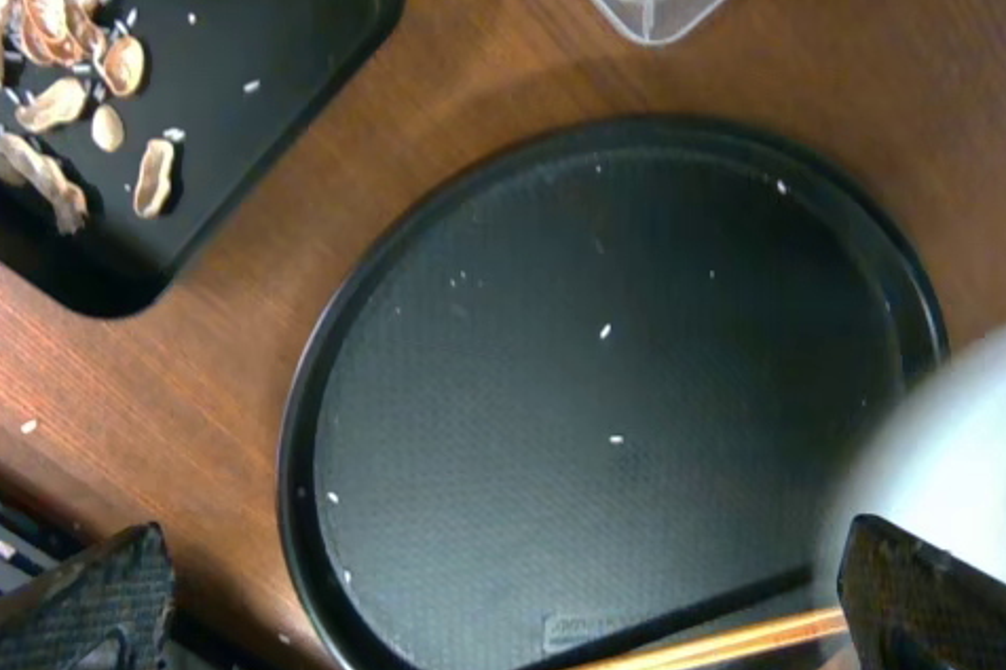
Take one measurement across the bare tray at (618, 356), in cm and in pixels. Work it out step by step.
True size ≈ 34.5 cm
Edge pixels: (279, 468), (936, 308)
Apparent size = √((936 - 279)² + (468 - 308)²) = 676 px
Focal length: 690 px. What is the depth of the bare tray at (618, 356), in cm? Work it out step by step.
Depth = focal length × true size / apparent size = 690 × 34.5 / 676 = 35.2 cm
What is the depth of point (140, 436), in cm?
32.3
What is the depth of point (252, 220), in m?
0.31
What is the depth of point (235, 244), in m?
0.31
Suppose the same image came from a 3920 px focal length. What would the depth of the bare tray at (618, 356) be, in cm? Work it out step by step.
Depth = focal length × true size / apparent size = 3920 × 34.5 / 676 = 200.1 cm
